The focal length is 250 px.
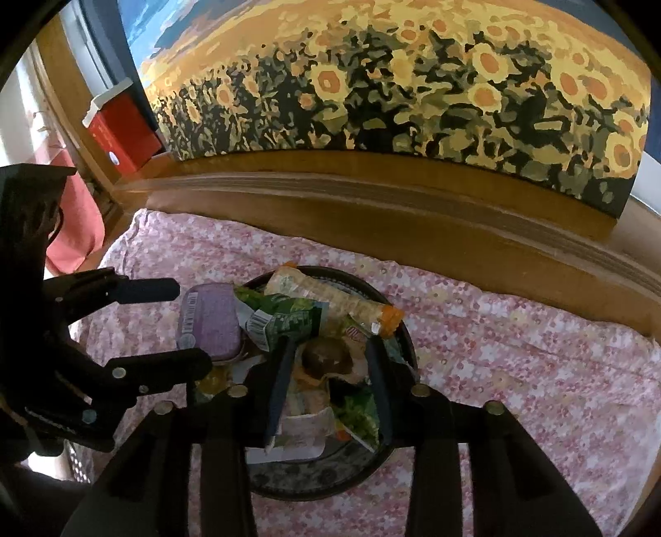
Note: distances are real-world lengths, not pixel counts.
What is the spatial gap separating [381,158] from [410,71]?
0.223 feet

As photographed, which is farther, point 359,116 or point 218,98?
point 218,98

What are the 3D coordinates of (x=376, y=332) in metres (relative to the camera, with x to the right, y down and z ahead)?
(0.027, 0.033, 0.149)

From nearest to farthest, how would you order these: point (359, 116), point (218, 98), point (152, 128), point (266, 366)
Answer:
point (266, 366)
point (359, 116)
point (218, 98)
point (152, 128)

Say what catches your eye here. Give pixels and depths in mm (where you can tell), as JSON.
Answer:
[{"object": "dark round tray", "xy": [296, 481], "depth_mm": 125}, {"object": "red box", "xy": [120, 131]}, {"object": "green packet", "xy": [285, 318], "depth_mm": 134}, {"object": "purple tin", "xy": [211, 322], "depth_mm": 150}, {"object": "orange-ended cracker pack", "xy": [331, 297]}, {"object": "pink floral cloth", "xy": [517, 364], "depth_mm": 127}]

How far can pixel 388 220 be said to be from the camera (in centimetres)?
15.6

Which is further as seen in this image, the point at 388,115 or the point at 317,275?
the point at 317,275

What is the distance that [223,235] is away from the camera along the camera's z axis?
0.830ft

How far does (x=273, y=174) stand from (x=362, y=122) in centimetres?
8.2

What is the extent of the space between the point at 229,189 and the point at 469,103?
20.7 centimetres

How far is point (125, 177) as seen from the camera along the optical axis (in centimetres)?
43.3

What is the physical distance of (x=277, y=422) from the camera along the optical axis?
0.075 metres

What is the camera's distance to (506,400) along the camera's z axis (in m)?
0.122

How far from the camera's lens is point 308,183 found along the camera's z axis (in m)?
0.175

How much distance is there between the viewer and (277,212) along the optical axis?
0.207 meters

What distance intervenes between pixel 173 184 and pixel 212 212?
8.2 cm

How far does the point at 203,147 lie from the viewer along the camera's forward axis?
248mm

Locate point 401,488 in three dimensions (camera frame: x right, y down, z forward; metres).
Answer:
(0.043, 0.130, 0.112)
